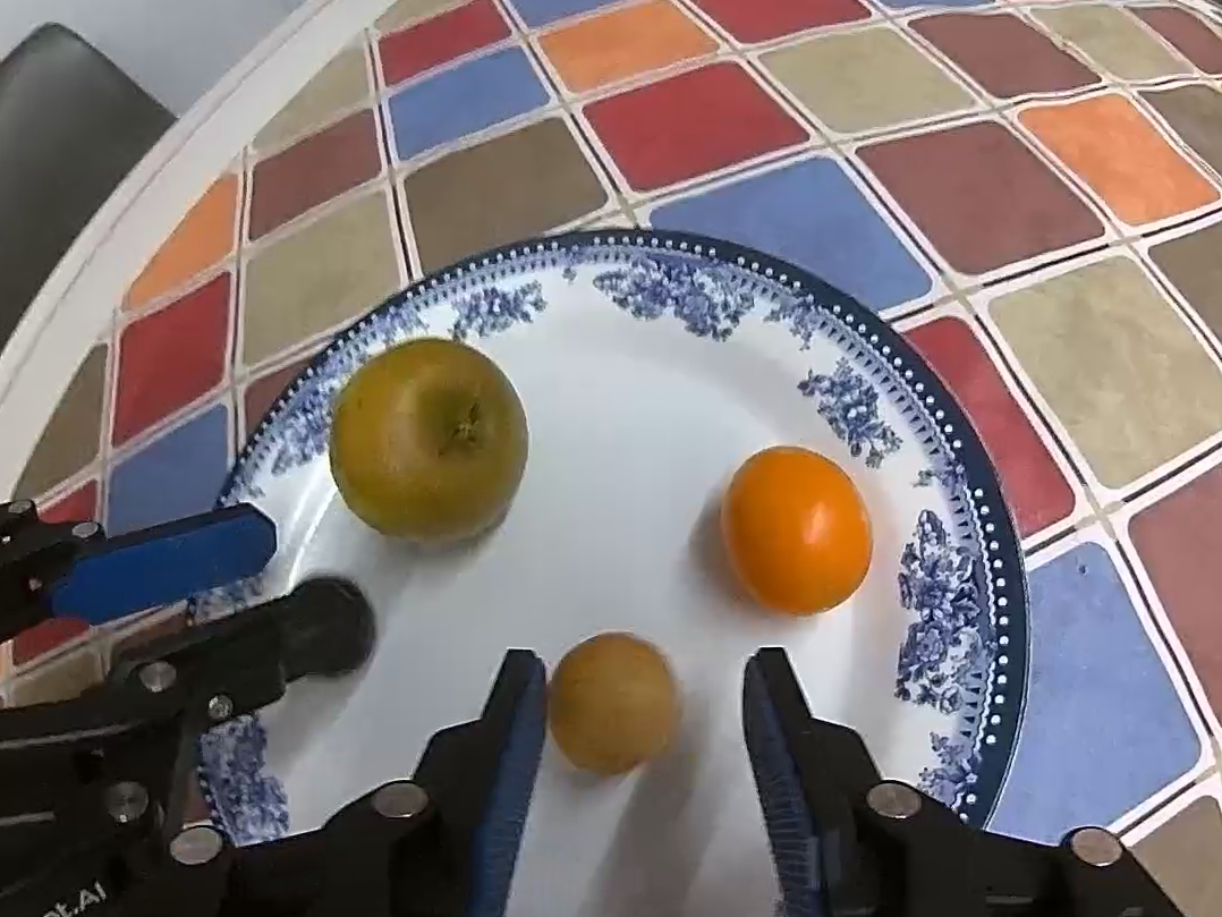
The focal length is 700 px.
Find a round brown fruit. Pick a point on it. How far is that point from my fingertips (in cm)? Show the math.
Where the fingertips would meet: pixel (650, 674), depth ≈ 12.9 cm
Round brown fruit: pixel (429, 424), depth ≈ 14.7 cm
Ahead = object depth - fingertip depth = 14.7 - 12.9 = 1.8 cm
Right of the fingertips ≈ -4.8 cm
Down from the fingertips ≈ -4.9 cm
Straight-line distance = √(ahead² + right² + down²) = √(1.8² + (-4.8)² + (-4.9)²) = 7.1 cm
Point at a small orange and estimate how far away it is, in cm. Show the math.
Location: (794, 516)
Opposite edges: (768, 448), (822, 610)
Apparent size = √((822 - 768)² + (610 - 448)²) = 171 px
Physical size ≈ 3.6 cm
Depth = focal length × physical size / apparent size = 700 × 3.6 / 171 = 14.7 cm
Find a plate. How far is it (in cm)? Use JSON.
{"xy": [655, 358], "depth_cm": 18.7}
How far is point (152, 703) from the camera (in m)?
0.085
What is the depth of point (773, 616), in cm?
15.6
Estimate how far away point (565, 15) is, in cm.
28.8
